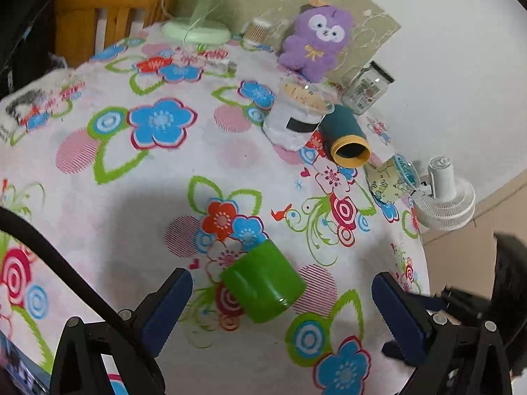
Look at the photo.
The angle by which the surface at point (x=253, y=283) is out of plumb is 57 degrees.
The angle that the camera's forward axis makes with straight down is 39 degrees.
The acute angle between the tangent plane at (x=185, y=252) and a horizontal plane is 0 degrees.
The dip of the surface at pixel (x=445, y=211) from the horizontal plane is 72 degrees.
